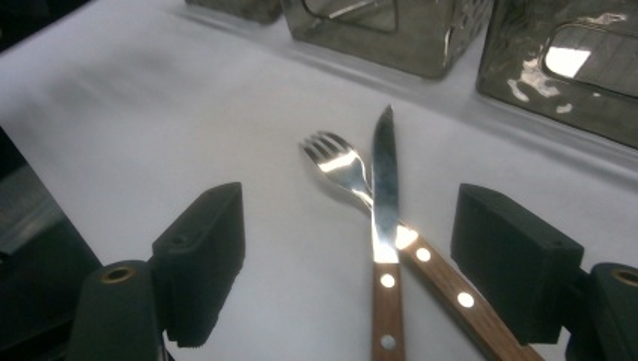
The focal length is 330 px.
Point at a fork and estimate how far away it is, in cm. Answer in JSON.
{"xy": [333, 154], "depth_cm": 20.5}
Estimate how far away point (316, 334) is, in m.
0.160
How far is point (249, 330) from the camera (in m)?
0.167
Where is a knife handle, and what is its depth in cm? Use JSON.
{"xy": [384, 291], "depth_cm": 15.3}
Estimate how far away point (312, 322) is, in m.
0.163
